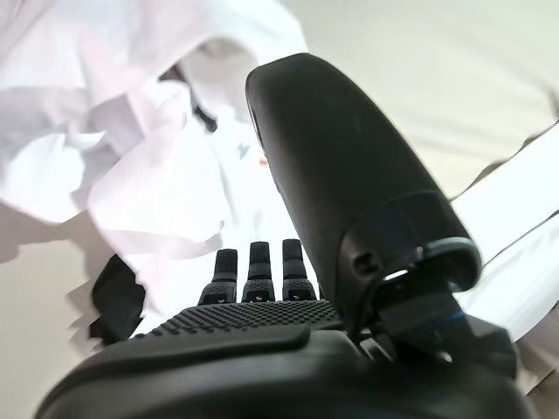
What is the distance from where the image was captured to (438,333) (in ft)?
0.16

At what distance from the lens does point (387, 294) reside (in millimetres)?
54

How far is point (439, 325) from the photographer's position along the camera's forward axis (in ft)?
0.16

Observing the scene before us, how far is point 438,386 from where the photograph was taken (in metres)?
0.04

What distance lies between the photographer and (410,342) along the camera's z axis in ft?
0.16

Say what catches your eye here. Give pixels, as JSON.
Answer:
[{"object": "white cloth", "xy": [131, 165]}]

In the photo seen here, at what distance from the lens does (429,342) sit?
0.156 feet
